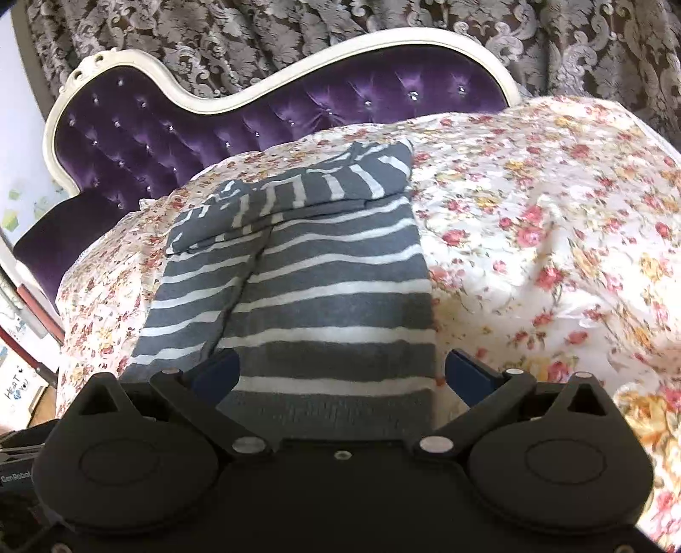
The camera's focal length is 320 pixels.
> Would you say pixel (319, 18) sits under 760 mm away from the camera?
Yes.
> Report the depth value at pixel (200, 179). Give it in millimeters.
690 mm.
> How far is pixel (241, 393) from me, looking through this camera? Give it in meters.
0.207 m.
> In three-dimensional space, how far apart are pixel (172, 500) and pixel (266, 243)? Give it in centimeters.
31.3 cm.
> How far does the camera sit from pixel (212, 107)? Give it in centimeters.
67.8 cm.
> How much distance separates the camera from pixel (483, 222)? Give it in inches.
10.8 in.
